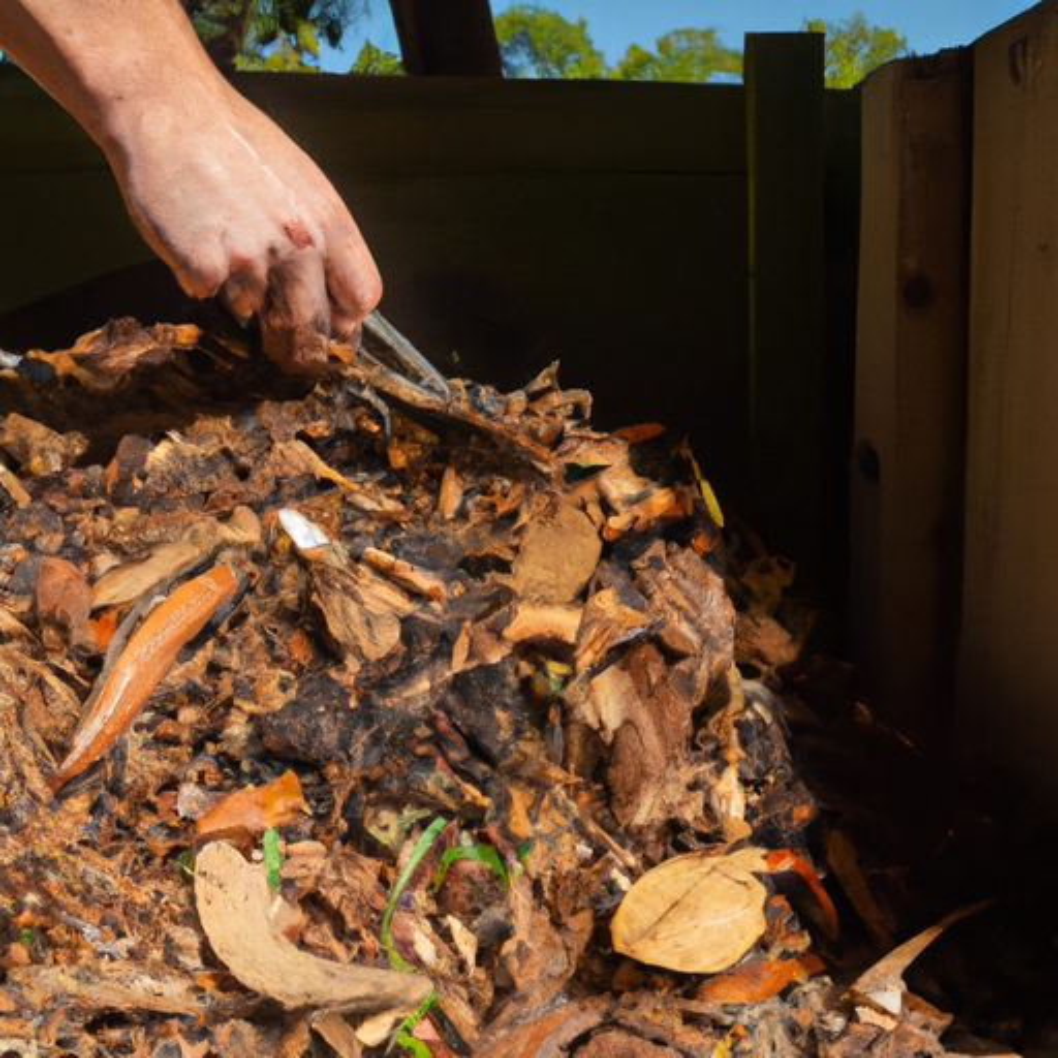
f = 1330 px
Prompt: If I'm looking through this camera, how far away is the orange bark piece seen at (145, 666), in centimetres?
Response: It's about 69.6 centimetres away.

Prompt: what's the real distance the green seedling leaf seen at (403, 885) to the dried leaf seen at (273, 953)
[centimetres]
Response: Around 7.6 centimetres, point to point.

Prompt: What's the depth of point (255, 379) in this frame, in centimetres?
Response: About 86.4 centimetres.

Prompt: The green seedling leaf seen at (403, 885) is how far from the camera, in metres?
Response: Roughly 0.671 metres from the viewpoint.

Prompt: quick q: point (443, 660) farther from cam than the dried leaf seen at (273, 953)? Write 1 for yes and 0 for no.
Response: 1

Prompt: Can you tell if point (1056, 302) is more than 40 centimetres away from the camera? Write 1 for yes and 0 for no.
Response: 1

